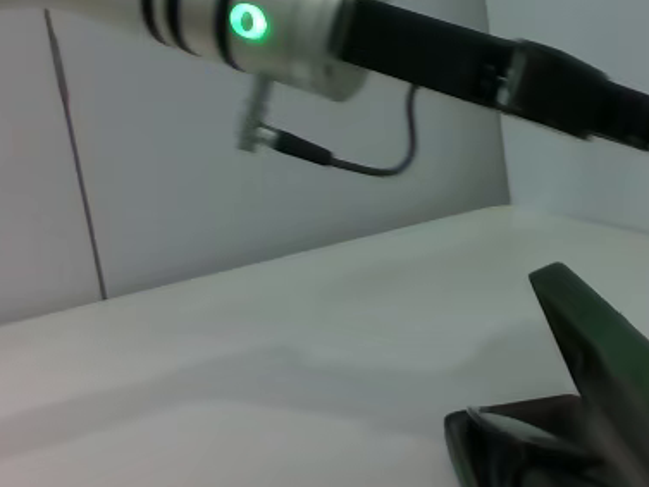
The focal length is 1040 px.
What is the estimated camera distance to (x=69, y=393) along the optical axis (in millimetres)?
672

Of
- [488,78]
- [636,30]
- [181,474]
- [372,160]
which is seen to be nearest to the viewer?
[488,78]

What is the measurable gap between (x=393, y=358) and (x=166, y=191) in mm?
300

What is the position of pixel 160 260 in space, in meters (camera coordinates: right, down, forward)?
(-0.135, 0.014, 0.881)

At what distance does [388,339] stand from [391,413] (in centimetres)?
11.3

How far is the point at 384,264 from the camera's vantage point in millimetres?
842

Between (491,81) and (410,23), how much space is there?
0.037 meters

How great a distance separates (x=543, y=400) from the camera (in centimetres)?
51.8

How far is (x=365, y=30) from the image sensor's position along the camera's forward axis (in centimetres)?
38.9

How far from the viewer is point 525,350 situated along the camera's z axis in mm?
621

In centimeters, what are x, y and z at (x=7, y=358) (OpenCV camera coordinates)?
(-21.8, 7.9, 75.4)

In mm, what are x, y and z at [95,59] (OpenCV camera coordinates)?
(-174, -142, 811)

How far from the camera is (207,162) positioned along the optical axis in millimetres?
872

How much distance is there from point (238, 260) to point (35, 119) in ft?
0.678

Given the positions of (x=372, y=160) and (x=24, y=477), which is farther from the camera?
(x=372, y=160)

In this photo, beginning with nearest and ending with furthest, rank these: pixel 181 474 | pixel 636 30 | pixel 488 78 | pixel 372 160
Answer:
pixel 488 78 → pixel 181 474 → pixel 636 30 → pixel 372 160

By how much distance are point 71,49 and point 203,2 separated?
1.404 ft

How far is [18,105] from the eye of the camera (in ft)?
2.622

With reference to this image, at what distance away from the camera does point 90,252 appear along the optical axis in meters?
0.854

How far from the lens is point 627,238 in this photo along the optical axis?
805 millimetres

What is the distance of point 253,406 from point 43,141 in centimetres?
31.9

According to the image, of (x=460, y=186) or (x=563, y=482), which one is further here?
(x=460, y=186)

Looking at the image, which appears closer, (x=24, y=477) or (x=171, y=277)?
(x=24, y=477)
